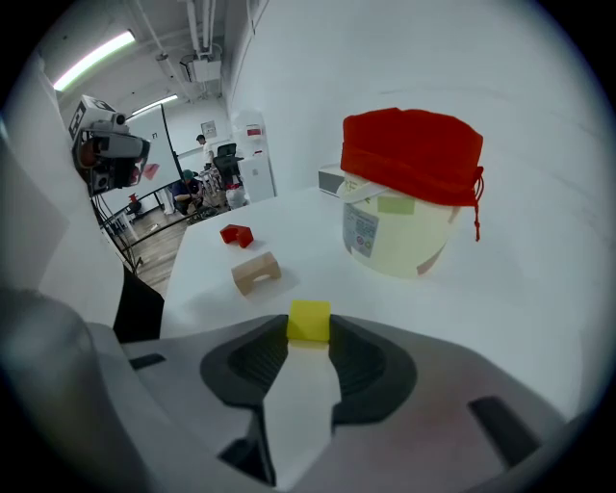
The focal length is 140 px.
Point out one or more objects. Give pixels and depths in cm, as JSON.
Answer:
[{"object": "yellow block", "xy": [308, 321], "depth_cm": 10.6}]

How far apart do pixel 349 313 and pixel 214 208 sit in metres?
2.863

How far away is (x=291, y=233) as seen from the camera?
291mm

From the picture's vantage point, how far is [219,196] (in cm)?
264.8

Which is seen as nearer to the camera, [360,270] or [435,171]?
[435,171]

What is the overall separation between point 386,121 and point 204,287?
1.015ft

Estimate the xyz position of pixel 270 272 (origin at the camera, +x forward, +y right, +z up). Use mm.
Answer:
(187, -48, -37)

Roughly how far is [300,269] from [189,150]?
531.1cm

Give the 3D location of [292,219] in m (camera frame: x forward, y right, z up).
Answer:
(0.337, -0.036, 0.059)

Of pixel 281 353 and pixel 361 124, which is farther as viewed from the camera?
pixel 361 124

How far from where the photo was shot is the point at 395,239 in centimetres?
15.1

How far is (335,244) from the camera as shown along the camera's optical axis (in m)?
0.250

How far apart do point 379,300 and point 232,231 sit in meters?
0.282

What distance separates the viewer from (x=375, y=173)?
129 millimetres

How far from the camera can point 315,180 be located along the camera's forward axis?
0.760 m

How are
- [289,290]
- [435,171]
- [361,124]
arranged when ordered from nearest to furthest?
[435,171]
[361,124]
[289,290]

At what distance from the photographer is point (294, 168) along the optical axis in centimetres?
92.9

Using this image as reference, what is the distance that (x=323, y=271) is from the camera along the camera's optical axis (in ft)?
0.673
